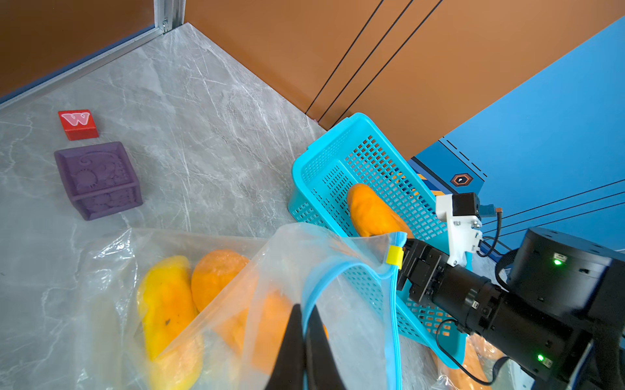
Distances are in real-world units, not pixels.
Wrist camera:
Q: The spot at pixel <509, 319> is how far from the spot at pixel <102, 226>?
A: Around 43.4 cm, point to point.
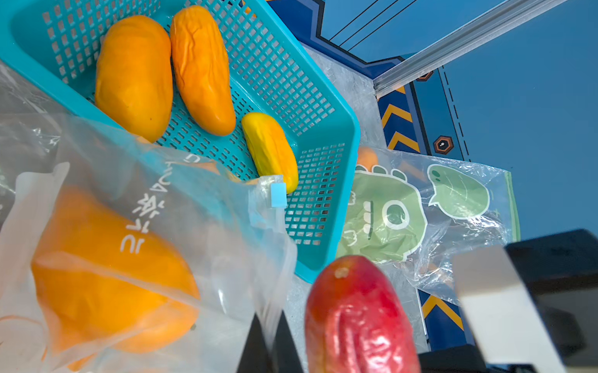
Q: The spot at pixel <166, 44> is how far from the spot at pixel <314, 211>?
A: Around 26.3 cm, point to point.
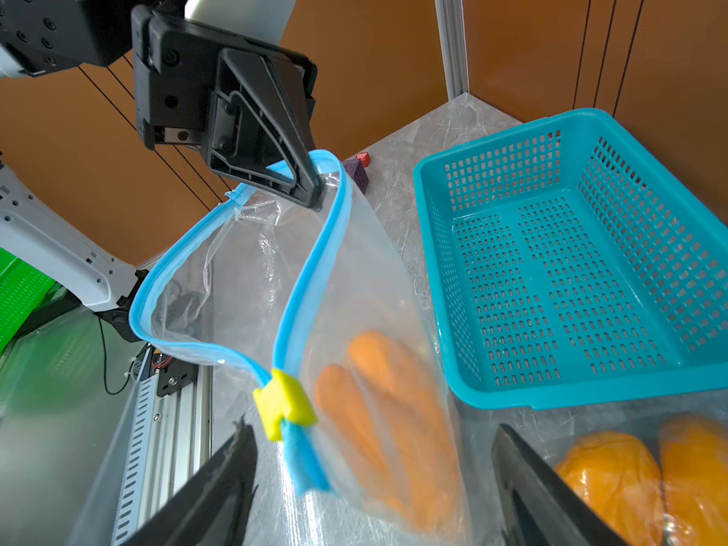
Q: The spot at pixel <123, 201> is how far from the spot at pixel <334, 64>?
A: Around 54.8 cm, point to point.
